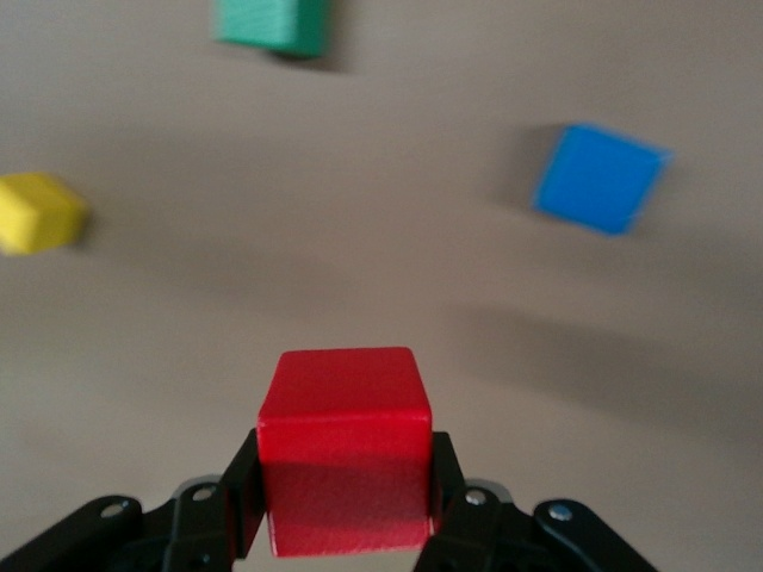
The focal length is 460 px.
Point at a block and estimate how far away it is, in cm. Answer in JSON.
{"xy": [346, 414], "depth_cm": 13.1}
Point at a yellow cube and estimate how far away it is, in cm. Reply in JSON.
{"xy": [43, 215], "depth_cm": 38.0}
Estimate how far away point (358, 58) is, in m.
0.30
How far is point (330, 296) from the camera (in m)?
0.37
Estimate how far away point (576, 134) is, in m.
0.24
